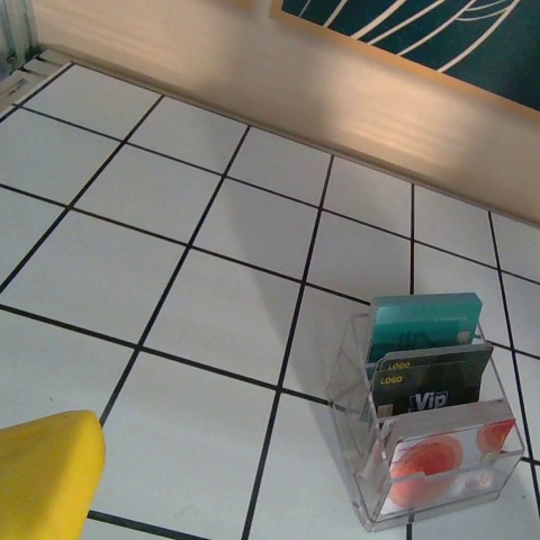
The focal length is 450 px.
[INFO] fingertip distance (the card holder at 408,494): 0.21 meters.
